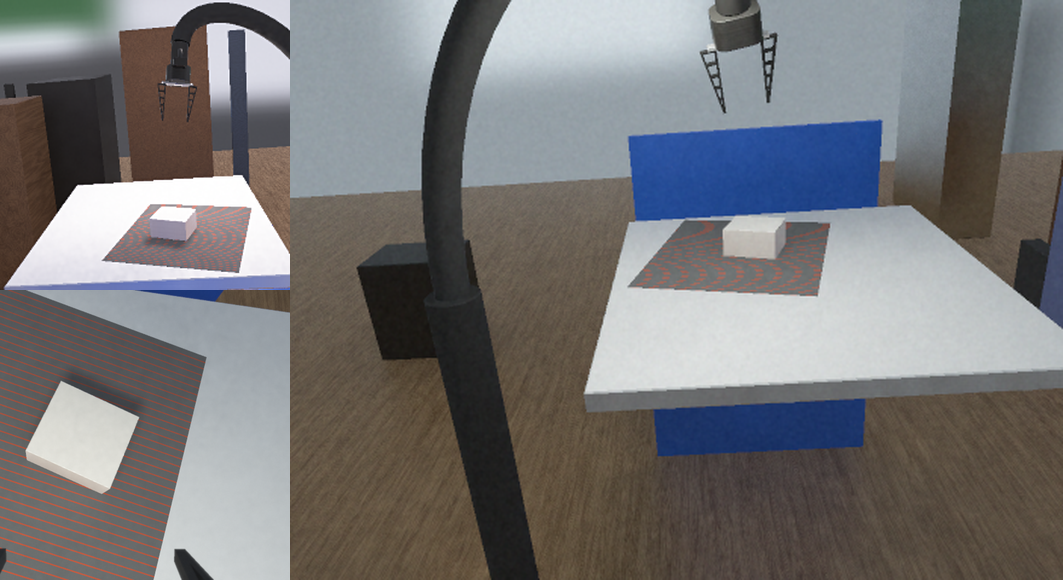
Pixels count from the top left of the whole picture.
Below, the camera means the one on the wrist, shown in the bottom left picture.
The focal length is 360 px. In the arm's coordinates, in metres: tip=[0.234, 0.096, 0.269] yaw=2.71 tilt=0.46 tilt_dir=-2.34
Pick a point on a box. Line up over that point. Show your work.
Box: pixel (81, 438)
Where the gripper would land: (55, 541)
Offset right in the picture ≈ 0.022 m
Offset up in the picture ≈ 0.107 m
Picture right, in the arm's axes = (cos(yaw), sin(yaw)) = (cos(2.71), sin(2.71)) = (-0.908, 0.418)
Picture up, in the arm's axes = (-sin(yaw), cos(yaw)) = (-0.418, -0.908)
Move = offset right · picture right + offset up · picture up = 0.022 · (-0.908, 0.418) + 0.107 · (-0.418, -0.908) = (-0.065, -0.088) m
Goal = tip + move = (0.234, 0.096) + (-0.065, -0.088) = (0.169, 0.008) m
Length of the move = √((-0.065)² + (-0.088)²) = 0.109 m
Lined up before moving (within 0.02 m)? 0.109 ≥ 0.02, so no
